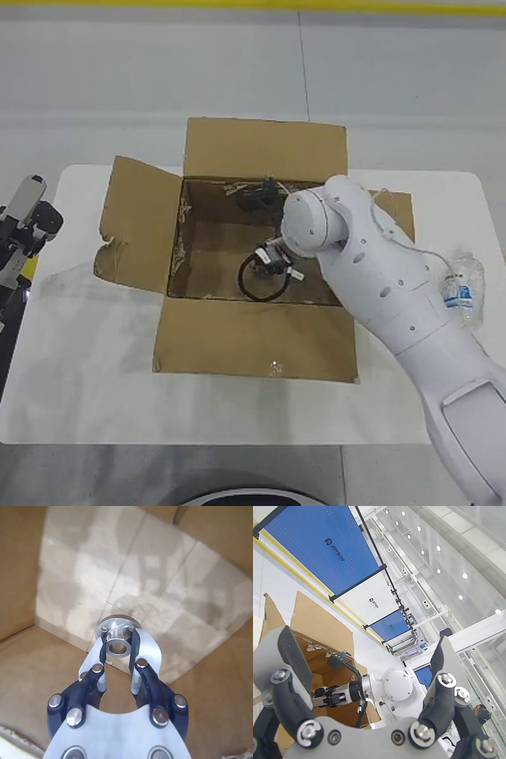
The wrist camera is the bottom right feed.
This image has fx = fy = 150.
**Question:** Which one is more distant from the lens: the box at column 331, row 628 or the spot at pixel column 392, row 635?
**Answer:** the spot at pixel column 392, row 635

**Question:** Which is the more distant of the spot at pixel column 487, row 610 and the spot at pixel column 402, row 545?
**Answer:** the spot at pixel column 402, row 545

**Question:** how far is the spot at pixel column 392, row 635 from the box at column 331, row 628 in real life
No need to be exact.
**Answer:** around 4.4 m

**Question:** Compare the spot at pixel column 384, row 654 with the spot at pixel column 463, row 610: which one is closer to the camera?
**Answer:** the spot at pixel column 384, row 654

**Question:** How far is the spot at pixel column 412, row 566 from where the picture was taken? No need to be exact.
**Answer:** around 9.2 m

**Question:** Estimate how far from the lens the spot at pixel column 455, row 606 is. No need to be exact.
**Answer:** around 8.7 m

